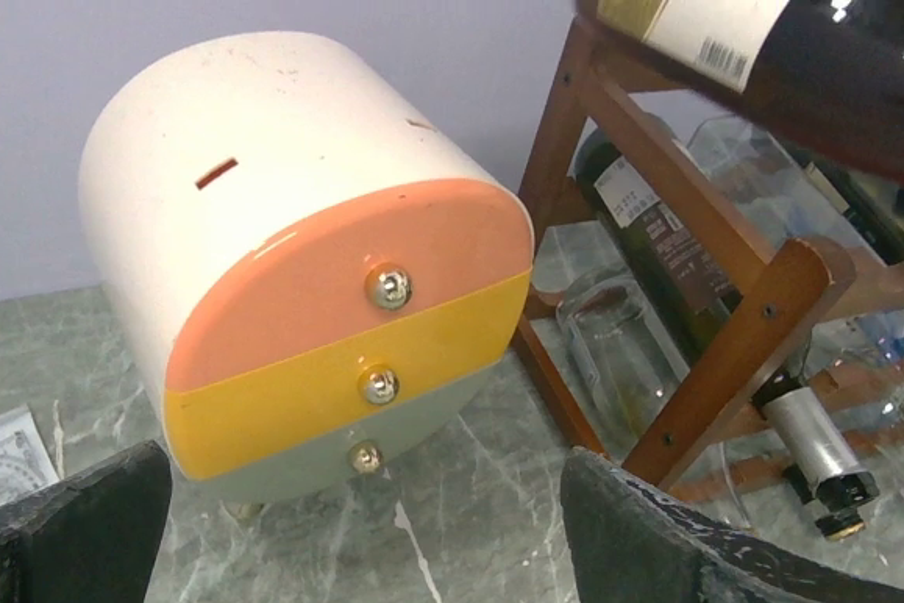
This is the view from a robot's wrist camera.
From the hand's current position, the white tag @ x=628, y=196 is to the right.
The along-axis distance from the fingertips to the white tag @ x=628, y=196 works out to 29.8 cm.
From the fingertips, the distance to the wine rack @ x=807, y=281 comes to 24.0 cm.
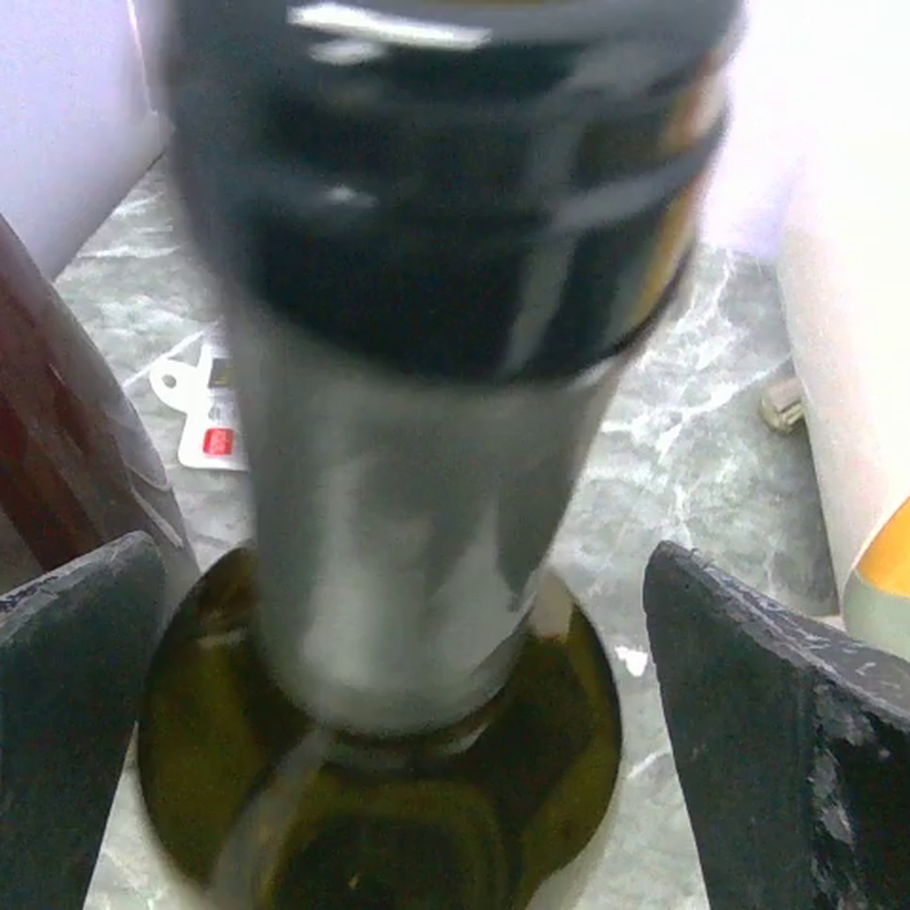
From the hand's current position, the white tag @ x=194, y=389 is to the left.
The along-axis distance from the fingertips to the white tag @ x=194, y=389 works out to 18.6 cm.
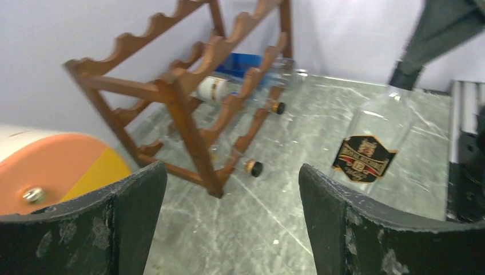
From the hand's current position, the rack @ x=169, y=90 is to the left.
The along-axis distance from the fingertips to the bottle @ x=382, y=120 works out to 12.2 cm.
